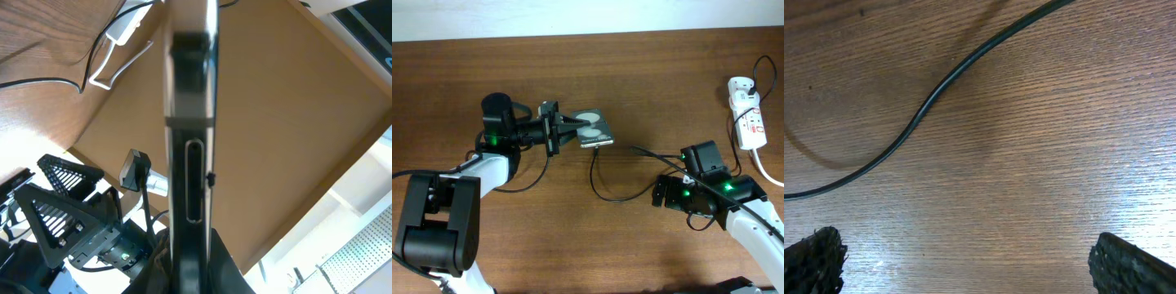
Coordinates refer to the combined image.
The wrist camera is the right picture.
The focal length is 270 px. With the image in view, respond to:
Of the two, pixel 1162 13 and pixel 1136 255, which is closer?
pixel 1136 255

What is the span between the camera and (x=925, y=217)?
7.29 inches

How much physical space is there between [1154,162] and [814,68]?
22.2 centimetres

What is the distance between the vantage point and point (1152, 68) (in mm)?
140

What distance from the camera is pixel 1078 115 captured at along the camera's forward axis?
0.152m

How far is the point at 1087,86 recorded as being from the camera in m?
0.148

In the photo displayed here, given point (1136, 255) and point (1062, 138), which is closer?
point (1136, 255)

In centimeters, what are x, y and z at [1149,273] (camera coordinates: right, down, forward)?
(4.3, 3.2, 6.9)

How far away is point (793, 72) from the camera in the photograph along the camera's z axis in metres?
0.181

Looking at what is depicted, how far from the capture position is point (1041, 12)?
0.144m

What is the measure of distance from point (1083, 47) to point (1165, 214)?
106 mm

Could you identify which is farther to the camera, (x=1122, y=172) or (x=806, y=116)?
(x=806, y=116)

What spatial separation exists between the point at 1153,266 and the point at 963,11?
146 millimetres

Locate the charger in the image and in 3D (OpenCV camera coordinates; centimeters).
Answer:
(932,103), at (-3.0, -2.7, 16.5)

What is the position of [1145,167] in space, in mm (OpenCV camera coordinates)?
(93, 12, 151)

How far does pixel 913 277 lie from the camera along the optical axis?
198 mm

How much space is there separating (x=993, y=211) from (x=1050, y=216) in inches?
1.40

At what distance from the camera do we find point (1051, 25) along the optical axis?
0.144m
